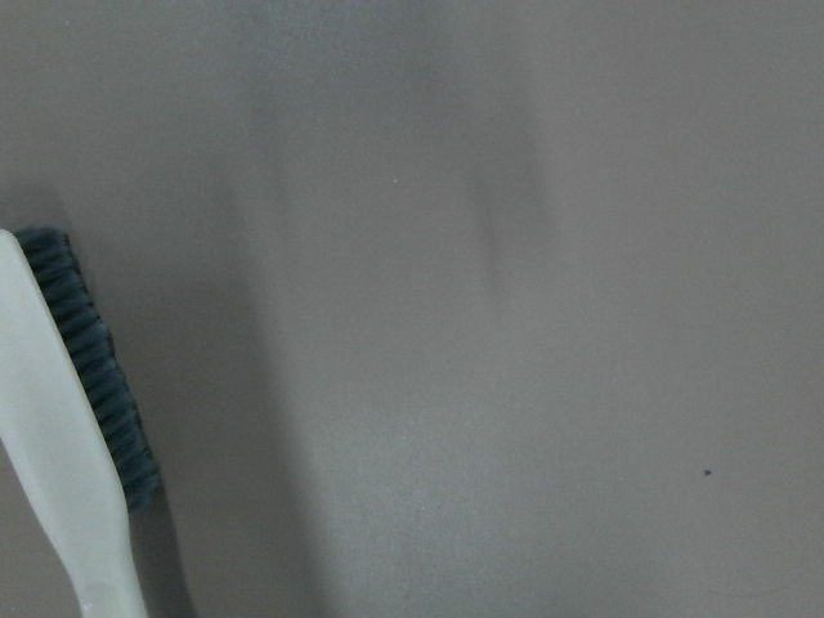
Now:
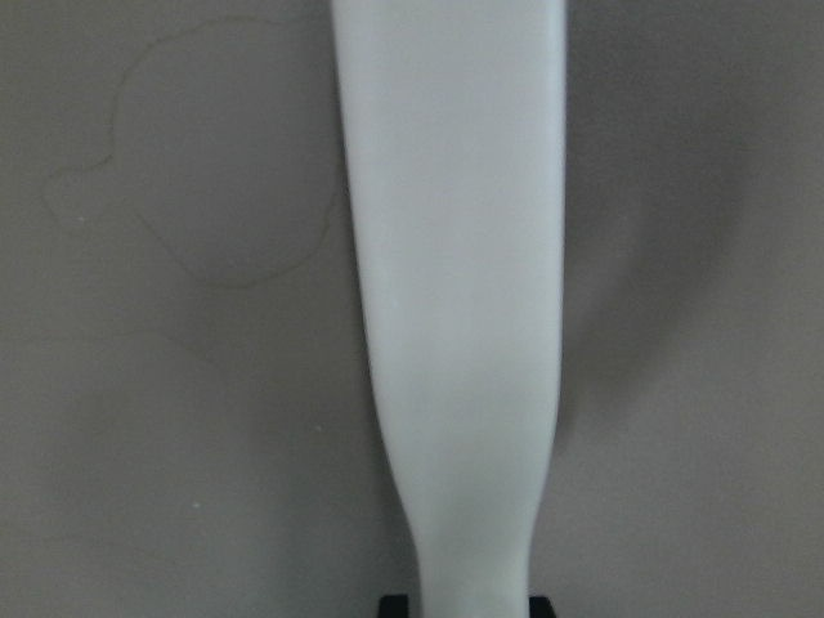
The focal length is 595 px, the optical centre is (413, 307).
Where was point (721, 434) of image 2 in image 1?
[293, 474]
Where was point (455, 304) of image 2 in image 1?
[48, 453]
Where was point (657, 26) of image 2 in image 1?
[166, 286]
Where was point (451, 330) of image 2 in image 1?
[51, 465]
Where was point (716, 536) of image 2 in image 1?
[320, 536]
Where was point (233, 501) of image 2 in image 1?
[34, 599]
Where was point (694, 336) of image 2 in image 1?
[253, 426]
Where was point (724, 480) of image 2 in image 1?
[308, 501]
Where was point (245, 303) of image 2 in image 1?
[7, 479]
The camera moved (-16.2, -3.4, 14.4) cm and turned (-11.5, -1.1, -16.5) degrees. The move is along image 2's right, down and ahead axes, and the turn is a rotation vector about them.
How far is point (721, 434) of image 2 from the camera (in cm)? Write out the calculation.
In image 1: (293, 474)
Lens distortion: small
Corrected for the turn = (293, 474) rotated by (11.5, 1.1, 16.5) degrees = (284, 314)
Parallax in x = 284 − 721 = -437 px
Pixels from centre = 284 − 413 = -129 px
Depth = (focal length × move right − pixels from centre × move ahead) ÷ parallax = (595 × (-16.2) − (-129) × 14.4) ÷ (-437) = (-9639 − (-1857.6)) ÷ (-437) = -7781.4 ÷ (-437) = 17.8 cm
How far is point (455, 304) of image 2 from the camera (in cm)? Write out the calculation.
In image 1: (48, 453)
Lens distortion: small
Corrected for the turn = (48, 453) rotated by (11.5, 1.1, 16.5) degrees = (58, 227)
Parallax in x = 58 − 455 = -397 px
Pixels from centre = 58 − 413 = -355 px
Depth = (focal length × move right − pixels from centre × move ahead) ÷ parallax = (595 × (-16.2) − (-355) × 14.4) ÷ (-397) = (-9639 − (-5112)) ÷ (-397) = -4527 ÷ (-397) = 11.4 cm
